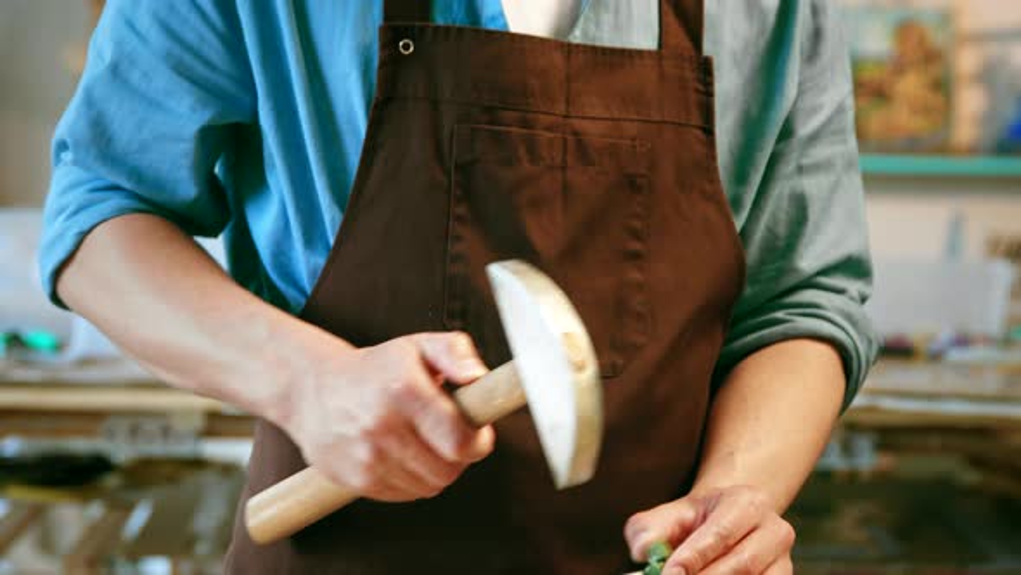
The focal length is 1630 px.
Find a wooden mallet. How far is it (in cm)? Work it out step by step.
Location: (488, 399)
Endpoints: (253, 537), (589, 343)
Apparent span = √((589 − 253)² + (537 − 343)²) = 388 px
True span ≈ 23.6 cm
Distance from the camera = focal length × true span ÷ apparent span = 1630 × 23.6 ÷ 388 = 99.1 cm
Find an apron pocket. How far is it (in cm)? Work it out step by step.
Location: (551, 231)
Endpoints: (457, 125), (646, 340)
Apparent span = √((646 − 457)² + (340 − 125)²) = 286 px
True span ≈ 22.6 cm
Distance from the camera = focal length × true span ÷ apparent span = 1630 × 22.6 ÷ 286 = 128.8 cm
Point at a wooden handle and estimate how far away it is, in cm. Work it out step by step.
Location: (331, 497)
Endpoints: (248, 532), (518, 380)
Apparent span = √((518 − 248)² + (532 − 380)²) = 310 px
True span ≈ 22.0 cm
Distance from the camera = focal length × true span ÷ apparent span = 1630 × 22.0 ÷ 310 = 115.7 cm
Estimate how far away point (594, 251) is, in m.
1.300
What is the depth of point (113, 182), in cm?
125.7
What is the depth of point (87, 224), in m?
1.219
